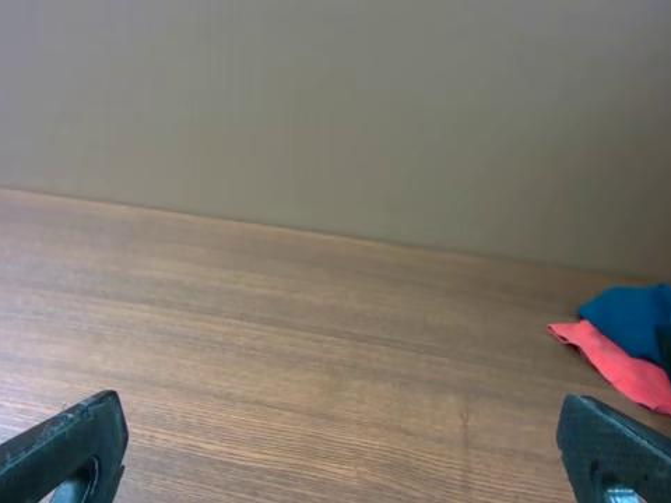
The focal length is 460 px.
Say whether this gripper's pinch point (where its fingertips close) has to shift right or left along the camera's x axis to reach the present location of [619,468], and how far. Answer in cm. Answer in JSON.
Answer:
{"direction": "right", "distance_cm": 4.5}

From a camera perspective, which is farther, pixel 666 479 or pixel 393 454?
pixel 393 454

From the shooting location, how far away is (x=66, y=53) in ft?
1.866

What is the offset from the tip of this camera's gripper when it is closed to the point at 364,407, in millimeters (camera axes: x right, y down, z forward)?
(19, 85, 252)

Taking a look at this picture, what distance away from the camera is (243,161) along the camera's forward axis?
0.598 meters

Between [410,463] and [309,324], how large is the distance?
0.169 metres

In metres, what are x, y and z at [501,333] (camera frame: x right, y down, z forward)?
(0.168, 0.083, 0.451)

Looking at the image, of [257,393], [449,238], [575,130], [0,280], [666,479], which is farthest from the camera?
[449,238]

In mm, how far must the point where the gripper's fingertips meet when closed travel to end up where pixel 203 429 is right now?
257

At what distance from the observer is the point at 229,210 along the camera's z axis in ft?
2.081

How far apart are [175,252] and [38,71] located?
299 millimetres

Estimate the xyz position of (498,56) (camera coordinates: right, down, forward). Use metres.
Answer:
(0.181, -0.217, 0.495)

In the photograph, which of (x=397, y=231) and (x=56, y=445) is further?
(x=397, y=231)

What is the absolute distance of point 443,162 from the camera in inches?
22.01

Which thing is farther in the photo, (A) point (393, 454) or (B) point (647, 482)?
(A) point (393, 454)

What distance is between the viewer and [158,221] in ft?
2.032

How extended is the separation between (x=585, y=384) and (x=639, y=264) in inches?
11.12

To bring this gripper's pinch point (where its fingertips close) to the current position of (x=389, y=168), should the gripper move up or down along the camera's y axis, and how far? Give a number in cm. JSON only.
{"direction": "up", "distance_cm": 14.0}

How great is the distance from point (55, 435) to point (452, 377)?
35.2 cm

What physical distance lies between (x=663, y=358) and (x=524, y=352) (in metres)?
0.116

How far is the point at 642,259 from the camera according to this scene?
0.577m

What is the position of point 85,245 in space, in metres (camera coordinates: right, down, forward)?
(-0.293, -0.007, 0.541)

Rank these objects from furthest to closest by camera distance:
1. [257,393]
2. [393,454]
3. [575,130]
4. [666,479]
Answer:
[575,130] > [257,393] > [393,454] > [666,479]

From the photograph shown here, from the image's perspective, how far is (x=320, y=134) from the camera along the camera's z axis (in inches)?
22.31

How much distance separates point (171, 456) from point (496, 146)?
18.40 inches

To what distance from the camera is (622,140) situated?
0.515 metres

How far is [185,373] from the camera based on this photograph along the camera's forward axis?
365mm
